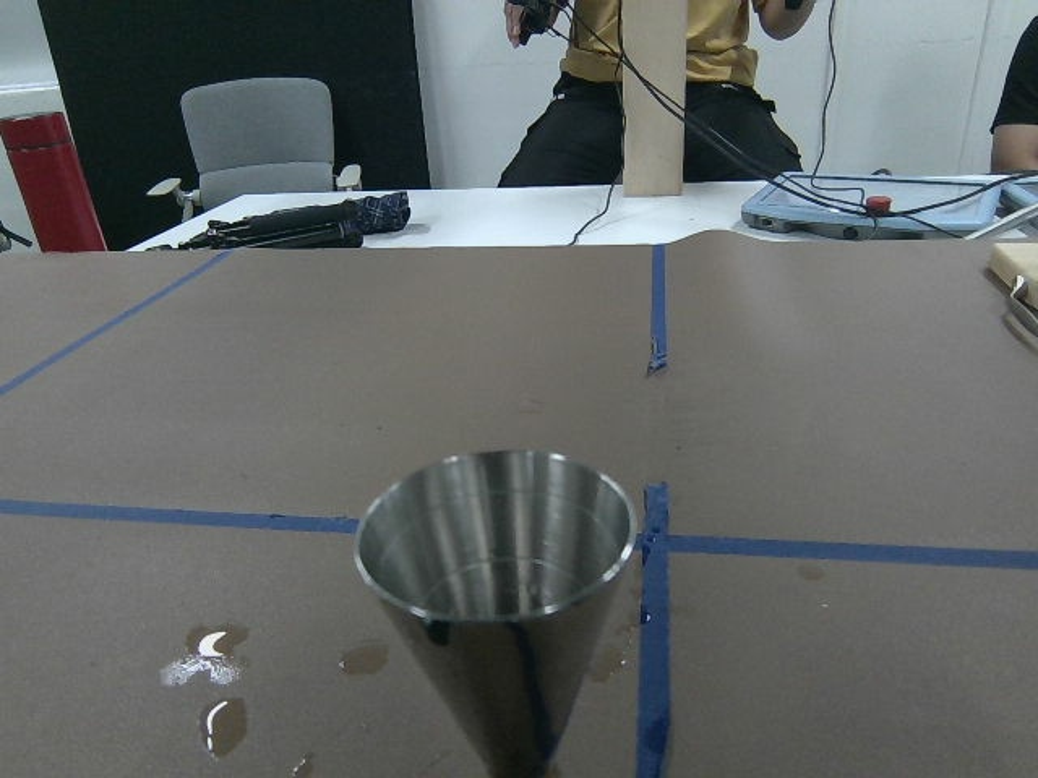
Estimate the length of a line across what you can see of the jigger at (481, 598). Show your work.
Actual span ≈ 4.4 cm
Endpoints: (355, 551), (595, 642)
Apparent span = √((595 - 355)² + (642 - 551)²) = 257 px
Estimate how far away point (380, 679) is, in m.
0.249
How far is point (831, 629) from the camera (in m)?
0.255
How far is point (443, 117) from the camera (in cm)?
243.7
